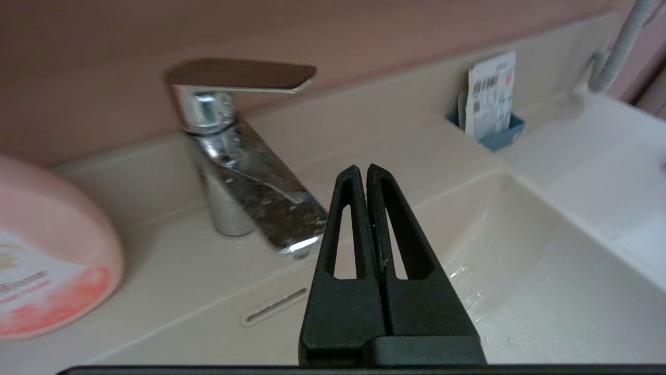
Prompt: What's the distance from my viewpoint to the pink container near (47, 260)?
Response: 0.214 metres.

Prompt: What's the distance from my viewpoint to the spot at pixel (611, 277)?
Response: 0.309 metres.

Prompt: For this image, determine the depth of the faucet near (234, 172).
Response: 0.236 metres.

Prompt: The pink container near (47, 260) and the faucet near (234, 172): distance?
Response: 0.127 metres.

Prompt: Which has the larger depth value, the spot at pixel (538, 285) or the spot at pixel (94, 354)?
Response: The spot at pixel (538, 285).

